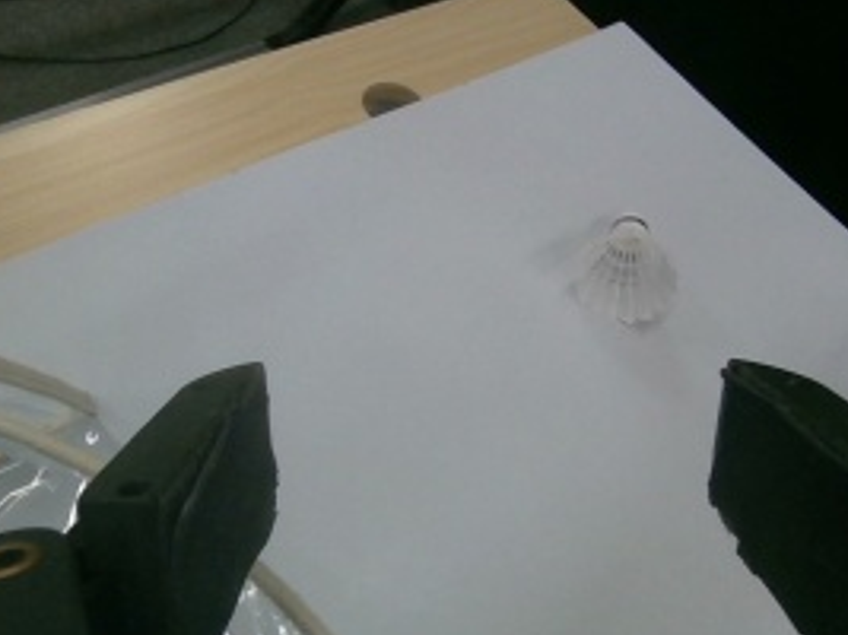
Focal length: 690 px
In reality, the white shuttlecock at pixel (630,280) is 6.3 cm wide.
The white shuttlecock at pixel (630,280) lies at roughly 46.6 cm from the camera.
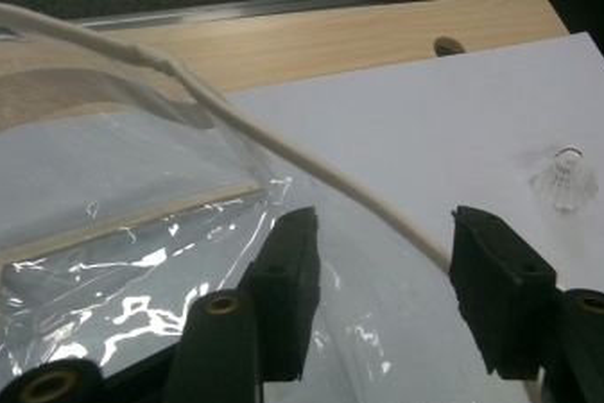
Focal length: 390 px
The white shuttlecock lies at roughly 45.0 cm from the camera.
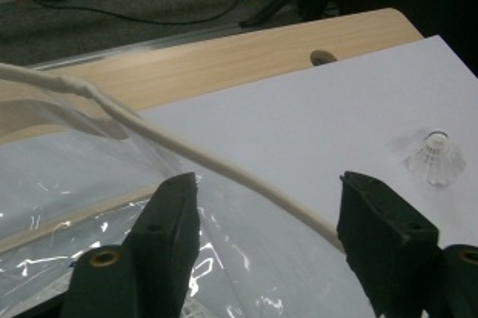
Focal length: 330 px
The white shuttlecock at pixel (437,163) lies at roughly 44.5 cm from the camera.
